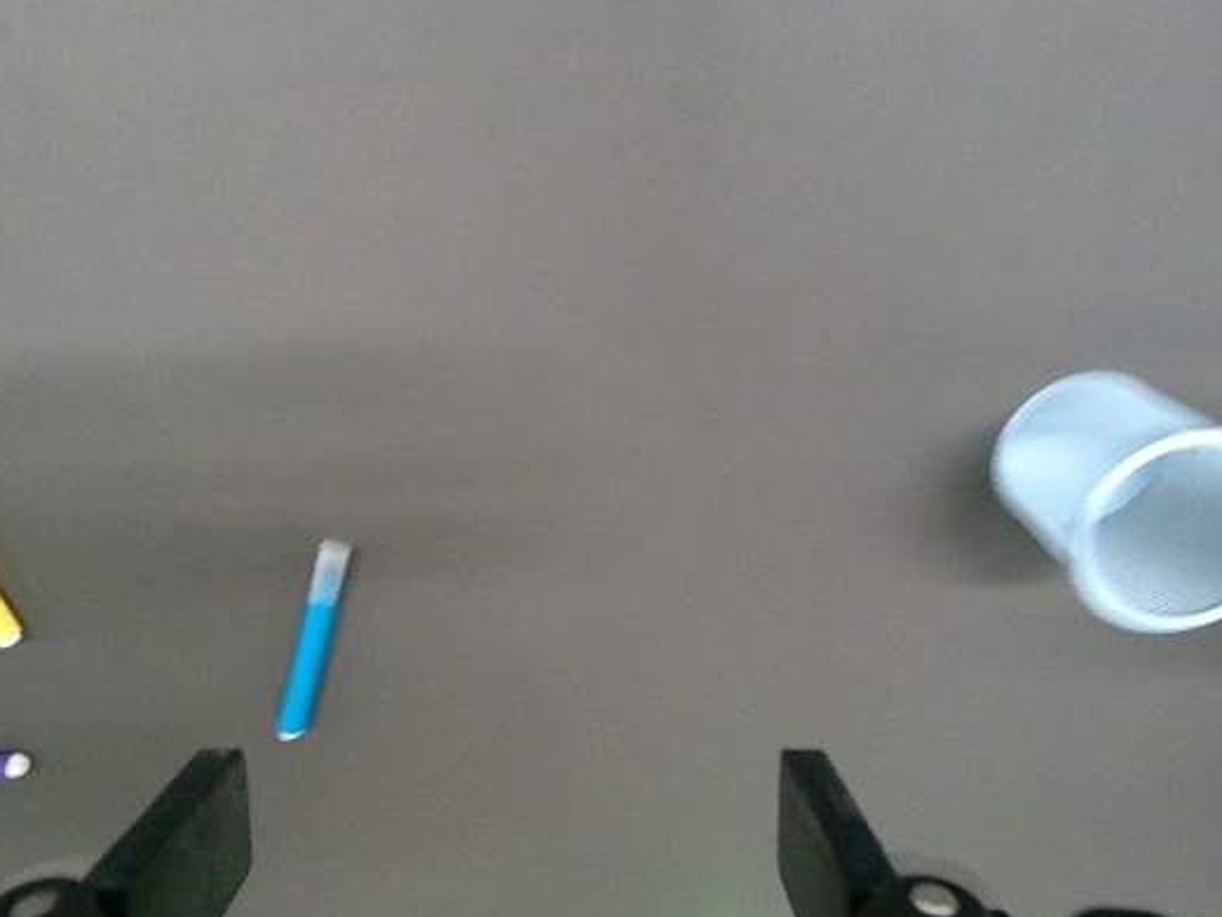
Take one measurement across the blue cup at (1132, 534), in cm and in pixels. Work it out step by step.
True size ≈ 9.3 cm
Edge pixels: (1097, 616), (1187, 409)
Size in pixels = √((1187 - 1097)² + (616 - 409)²) = 226 px
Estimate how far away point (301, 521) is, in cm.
48.8
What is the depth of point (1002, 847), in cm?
55.0
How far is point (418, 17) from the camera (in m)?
0.391
